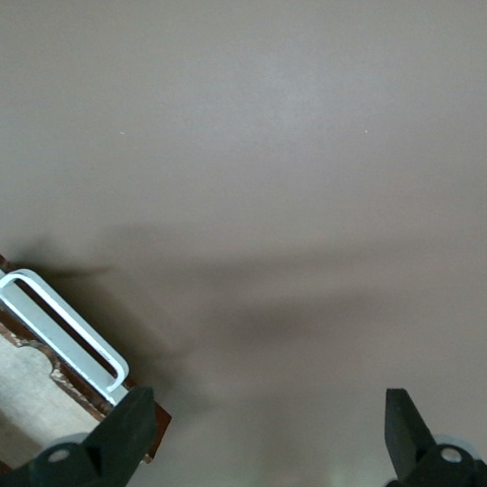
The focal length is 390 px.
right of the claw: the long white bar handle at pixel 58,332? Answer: no
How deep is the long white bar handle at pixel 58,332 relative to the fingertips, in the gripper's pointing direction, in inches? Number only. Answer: 11.0
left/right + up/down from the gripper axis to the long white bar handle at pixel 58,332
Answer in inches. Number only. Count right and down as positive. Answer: -10.3, 3.6
